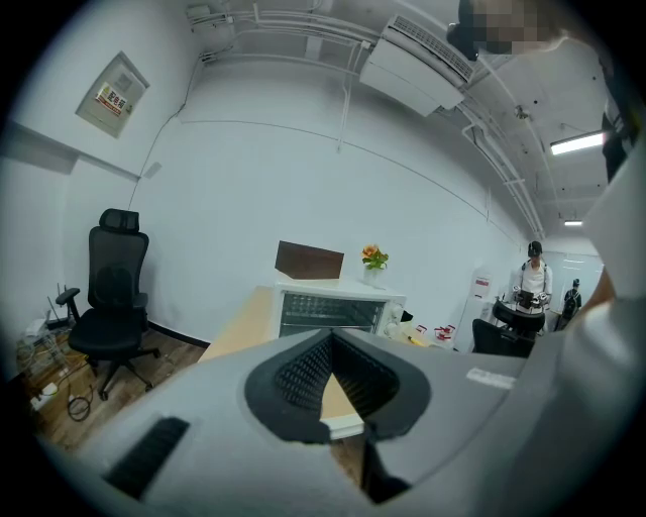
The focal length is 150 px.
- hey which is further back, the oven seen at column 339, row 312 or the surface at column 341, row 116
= surface at column 341, row 116
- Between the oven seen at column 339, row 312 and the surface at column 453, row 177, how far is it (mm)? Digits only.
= 2222
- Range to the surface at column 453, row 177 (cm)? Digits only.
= 151.7
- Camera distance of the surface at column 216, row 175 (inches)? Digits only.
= 40.6
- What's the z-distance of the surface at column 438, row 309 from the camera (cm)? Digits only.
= 158.7
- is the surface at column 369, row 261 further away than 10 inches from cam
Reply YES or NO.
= YES
